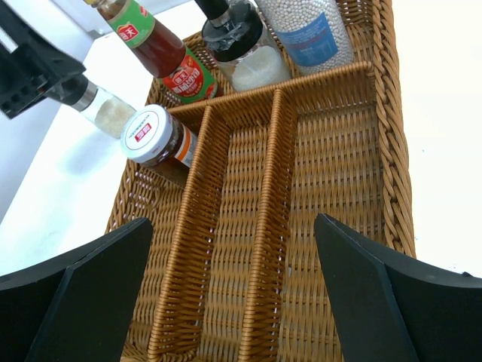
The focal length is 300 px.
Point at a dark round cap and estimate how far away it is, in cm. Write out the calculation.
Location: (228, 44)
Edges: (208, 49), (258, 15)
Span in pixels = sqrt((258 - 208)^2 + (49 - 15)^2) = 60 px
Physical span: about 5.4 cm
Depth = focal length * physical span / span in pixels = 300 * 5.4 / 60 = 27.0 cm
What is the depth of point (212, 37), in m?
0.27
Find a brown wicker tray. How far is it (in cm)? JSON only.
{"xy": [298, 148], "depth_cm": 30.5}
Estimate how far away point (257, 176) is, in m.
0.32
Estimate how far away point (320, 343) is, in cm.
22.7
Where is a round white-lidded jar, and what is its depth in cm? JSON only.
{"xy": [156, 141], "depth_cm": 27.8}
